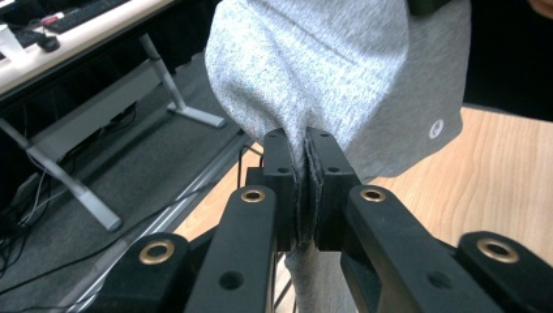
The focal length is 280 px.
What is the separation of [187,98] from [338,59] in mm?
1987

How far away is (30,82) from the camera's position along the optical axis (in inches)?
29.92

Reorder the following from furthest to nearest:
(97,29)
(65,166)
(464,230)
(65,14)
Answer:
(65,166) > (65,14) > (97,29) > (464,230)

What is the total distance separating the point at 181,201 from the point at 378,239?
55.14 inches

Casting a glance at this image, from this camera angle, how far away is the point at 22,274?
4.044 ft

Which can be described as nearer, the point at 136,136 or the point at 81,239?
the point at 81,239

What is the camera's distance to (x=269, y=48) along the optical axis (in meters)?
0.126

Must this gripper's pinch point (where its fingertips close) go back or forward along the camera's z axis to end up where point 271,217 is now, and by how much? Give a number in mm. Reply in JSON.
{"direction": "back", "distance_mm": 43}

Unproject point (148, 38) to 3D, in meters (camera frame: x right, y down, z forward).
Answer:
(-0.696, -0.641, 1.522)

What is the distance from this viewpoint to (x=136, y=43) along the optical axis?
1.595m

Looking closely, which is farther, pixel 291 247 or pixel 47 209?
pixel 47 209

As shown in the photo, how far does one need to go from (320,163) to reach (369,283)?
36 millimetres

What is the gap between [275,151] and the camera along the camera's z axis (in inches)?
3.78

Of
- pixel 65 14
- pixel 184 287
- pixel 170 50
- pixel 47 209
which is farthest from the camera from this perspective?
pixel 170 50

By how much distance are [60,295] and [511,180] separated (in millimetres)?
1506

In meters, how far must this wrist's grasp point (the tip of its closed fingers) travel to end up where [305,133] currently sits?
0.012

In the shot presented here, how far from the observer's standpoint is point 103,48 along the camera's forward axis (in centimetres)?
90.2

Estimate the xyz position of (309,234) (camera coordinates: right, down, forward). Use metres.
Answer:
(0.011, 0.026, 0.094)

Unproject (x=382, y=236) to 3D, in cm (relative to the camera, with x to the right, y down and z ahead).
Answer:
(2.3, 1.8, 6.2)

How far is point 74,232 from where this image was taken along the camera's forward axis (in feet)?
4.391

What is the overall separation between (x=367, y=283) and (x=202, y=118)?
175.4 centimetres

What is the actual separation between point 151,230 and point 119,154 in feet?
2.206

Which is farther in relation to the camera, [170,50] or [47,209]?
[170,50]

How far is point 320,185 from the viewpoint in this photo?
0.087 metres

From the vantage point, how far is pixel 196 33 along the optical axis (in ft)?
7.613

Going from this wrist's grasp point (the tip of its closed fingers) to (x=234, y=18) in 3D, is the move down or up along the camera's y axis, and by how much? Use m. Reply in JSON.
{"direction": "up", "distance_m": 0.068}

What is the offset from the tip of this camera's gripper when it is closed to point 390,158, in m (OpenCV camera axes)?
(0.067, -0.001, 0.079)
